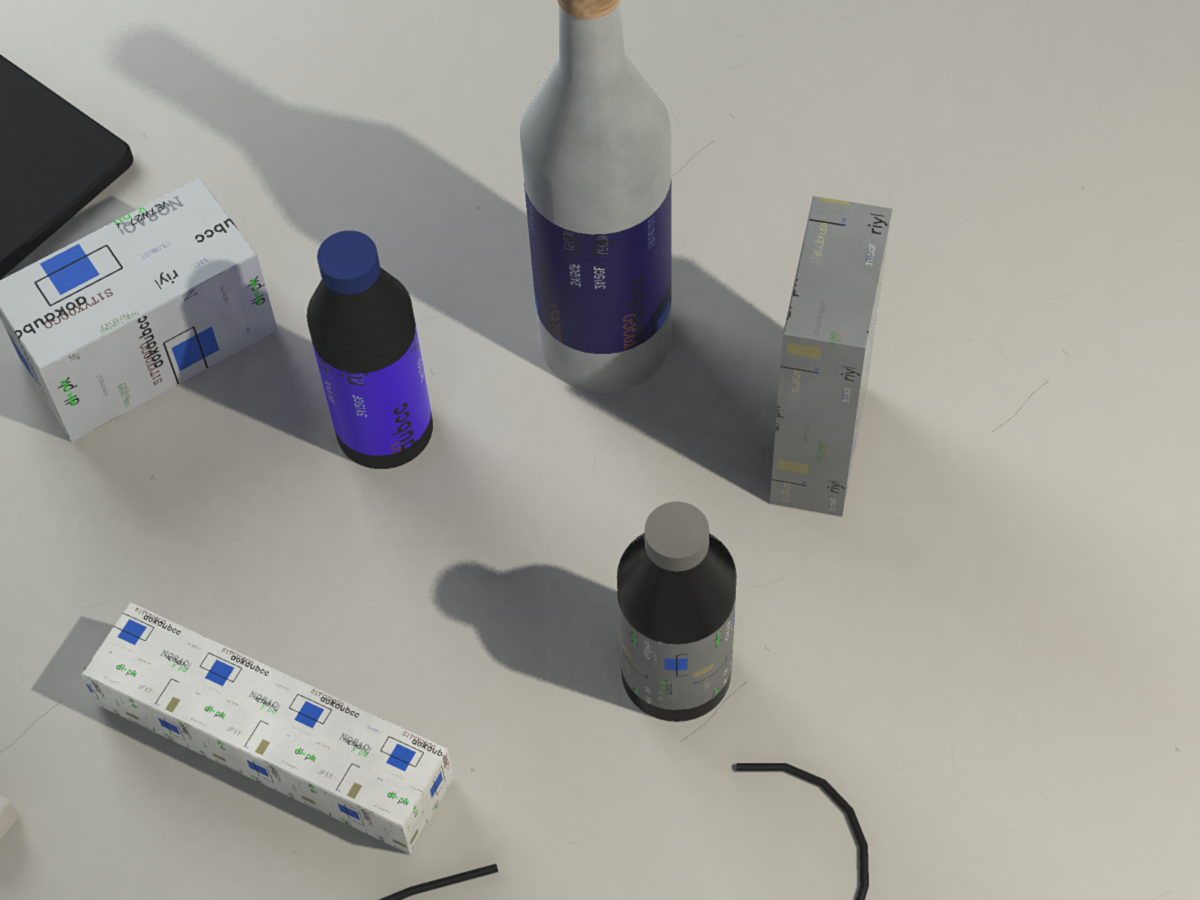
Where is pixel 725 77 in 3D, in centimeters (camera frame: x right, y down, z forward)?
(7.8, -23.0, 134.8)

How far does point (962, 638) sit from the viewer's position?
3.764 feet

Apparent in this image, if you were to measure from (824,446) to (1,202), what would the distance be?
1.715ft

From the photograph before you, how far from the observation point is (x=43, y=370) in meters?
1.163

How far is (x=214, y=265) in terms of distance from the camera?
119.3 cm

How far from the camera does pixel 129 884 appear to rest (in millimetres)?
1091

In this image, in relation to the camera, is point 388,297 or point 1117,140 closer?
point 388,297

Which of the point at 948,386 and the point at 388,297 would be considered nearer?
the point at 388,297

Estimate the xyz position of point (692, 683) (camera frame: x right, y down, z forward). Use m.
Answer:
(0.046, 0.117, 1.089)

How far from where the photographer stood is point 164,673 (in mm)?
1108

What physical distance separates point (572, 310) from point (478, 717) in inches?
8.72

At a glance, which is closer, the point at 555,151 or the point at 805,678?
the point at 555,151

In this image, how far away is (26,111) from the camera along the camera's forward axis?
4.377ft

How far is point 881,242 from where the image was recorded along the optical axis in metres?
1.075

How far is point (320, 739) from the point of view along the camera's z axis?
108.6cm

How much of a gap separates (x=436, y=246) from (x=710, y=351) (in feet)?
0.582

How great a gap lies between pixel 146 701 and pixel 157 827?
6.5 cm
